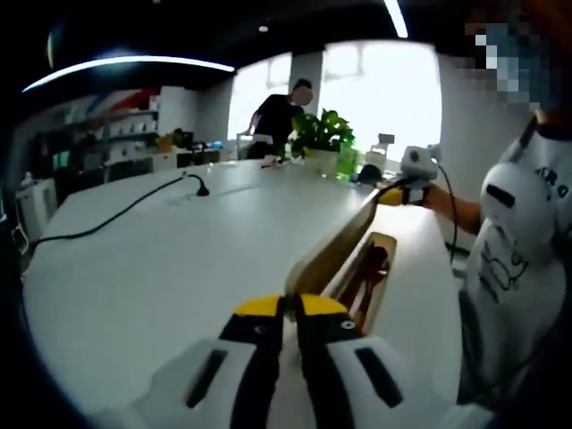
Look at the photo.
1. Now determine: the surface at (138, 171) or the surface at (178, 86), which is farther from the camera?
surface at (178, 86)
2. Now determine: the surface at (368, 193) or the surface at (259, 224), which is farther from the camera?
surface at (368, 193)
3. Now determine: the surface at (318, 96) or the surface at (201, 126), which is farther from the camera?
surface at (201, 126)
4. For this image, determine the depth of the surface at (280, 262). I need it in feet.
0.8
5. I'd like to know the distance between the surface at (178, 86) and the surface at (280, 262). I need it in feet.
18.8
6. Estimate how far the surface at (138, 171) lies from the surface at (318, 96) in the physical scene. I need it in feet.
12.4
